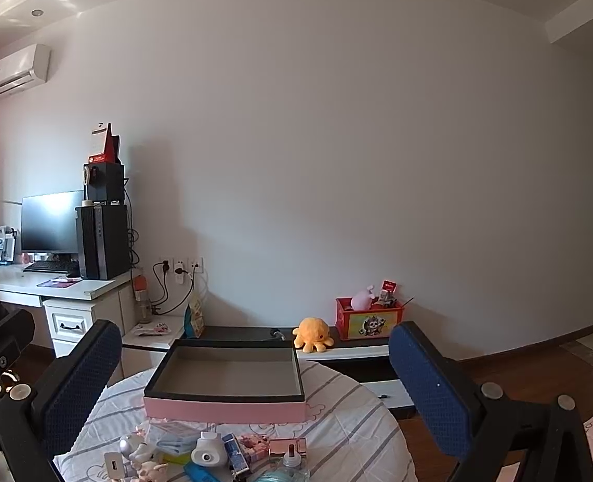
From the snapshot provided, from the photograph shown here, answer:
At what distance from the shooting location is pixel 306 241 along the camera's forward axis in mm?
1697

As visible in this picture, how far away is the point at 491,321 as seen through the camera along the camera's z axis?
5.904 ft

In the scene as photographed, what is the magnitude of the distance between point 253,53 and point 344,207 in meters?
1.019

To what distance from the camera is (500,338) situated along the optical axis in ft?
5.959

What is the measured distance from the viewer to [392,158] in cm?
168.7

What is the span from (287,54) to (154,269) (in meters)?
1.437

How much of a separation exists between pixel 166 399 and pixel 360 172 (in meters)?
1.488

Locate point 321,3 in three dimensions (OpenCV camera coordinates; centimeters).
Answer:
(20.9, -145.6, 158.4)

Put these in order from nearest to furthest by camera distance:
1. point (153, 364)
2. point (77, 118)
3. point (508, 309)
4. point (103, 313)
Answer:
point (103, 313) < point (153, 364) < point (77, 118) < point (508, 309)

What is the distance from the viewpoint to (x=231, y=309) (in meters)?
1.703

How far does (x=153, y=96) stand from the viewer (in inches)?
62.51

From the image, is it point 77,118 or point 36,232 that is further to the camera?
point 77,118

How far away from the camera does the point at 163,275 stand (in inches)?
64.93

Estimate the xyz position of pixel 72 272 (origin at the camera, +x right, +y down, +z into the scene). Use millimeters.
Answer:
(-1172, 175, 1389)

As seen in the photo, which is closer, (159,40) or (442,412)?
(442,412)

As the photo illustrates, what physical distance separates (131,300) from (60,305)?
418 mm

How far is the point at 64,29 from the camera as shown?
148.6cm

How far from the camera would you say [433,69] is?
65.11 inches

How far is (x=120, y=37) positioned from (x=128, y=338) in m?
1.852

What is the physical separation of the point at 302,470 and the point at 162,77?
1.929m

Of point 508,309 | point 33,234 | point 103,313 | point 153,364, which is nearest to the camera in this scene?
point 103,313

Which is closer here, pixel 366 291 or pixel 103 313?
pixel 103 313

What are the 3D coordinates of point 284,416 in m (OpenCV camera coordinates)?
(-0.012, 0.296, 0.484)
